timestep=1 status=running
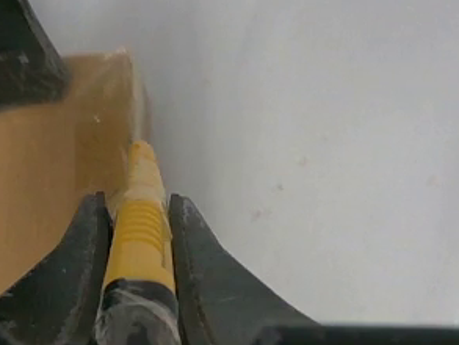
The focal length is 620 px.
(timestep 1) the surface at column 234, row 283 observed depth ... 4 inches.
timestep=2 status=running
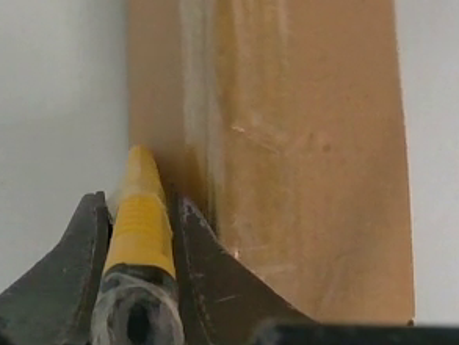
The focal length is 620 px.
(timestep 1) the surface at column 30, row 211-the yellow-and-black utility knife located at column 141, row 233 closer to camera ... The yellow-and-black utility knife located at column 141, row 233.
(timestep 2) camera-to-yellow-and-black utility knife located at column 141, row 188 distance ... 5 inches.
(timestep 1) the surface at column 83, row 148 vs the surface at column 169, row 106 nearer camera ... The surface at column 83, row 148.
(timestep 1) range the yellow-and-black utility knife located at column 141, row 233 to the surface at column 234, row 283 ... 1 inch.
